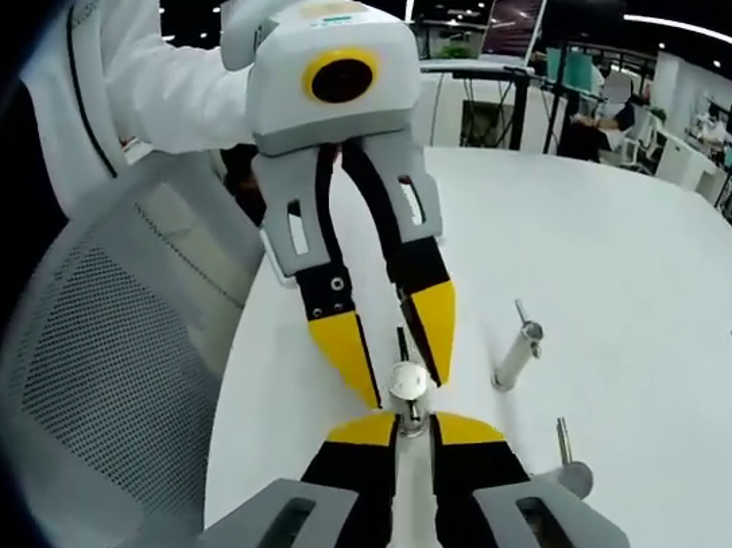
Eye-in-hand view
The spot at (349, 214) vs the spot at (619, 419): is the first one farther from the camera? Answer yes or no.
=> Yes
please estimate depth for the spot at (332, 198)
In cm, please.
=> It's about 37.7 cm away.
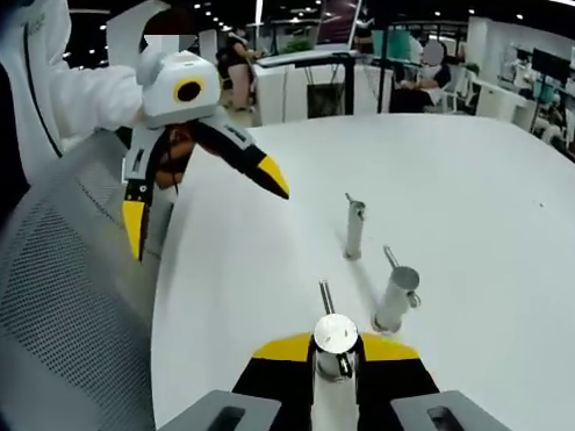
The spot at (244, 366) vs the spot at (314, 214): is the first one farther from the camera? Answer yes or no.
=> No
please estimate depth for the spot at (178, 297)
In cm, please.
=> It's about 21.9 cm away.
